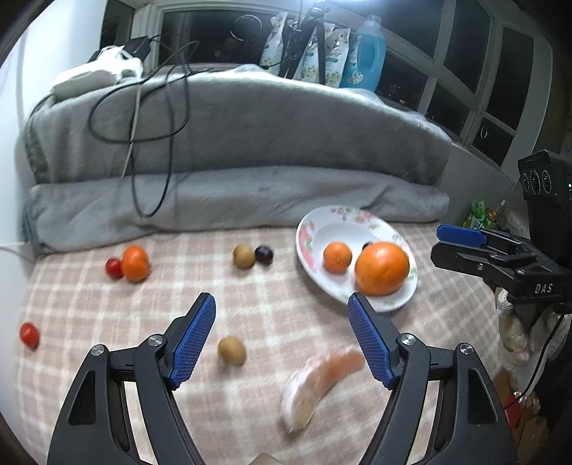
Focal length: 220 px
How far does the camera sit from the spot at <375, 213>?
(A) 0.376 m
(B) 0.810 m
(C) 0.552 m
(D) 0.256 m
(A) 0.376 m
Measure the spot at <290, 365> to the spot at <460, 309>, straight line.
(A) 0.176 m
(B) 0.299 m
(C) 0.104 m
(B) 0.299 m
Which object has the greater depth, the spot at <106, 242> or the spot at <167, 358>?
(A) the spot at <106, 242>
(B) the spot at <167, 358>
(A) the spot at <106, 242>
camera to the spot at <460, 309> distance pls
(A) 0.170 m
(B) 0.262 m
(B) 0.262 m
Depth check: is the spot at <294, 413> in front of the spot at <290, 365> from the camera's point of view?
(A) No
(B) Yes
(B) Yes
Tell me how far into the scene the spot at <379, 246> sits, measured from the camera.
(A) 0.060 m
(B) 0.120 m
(C) 0.242 m
(C) 0.242 m
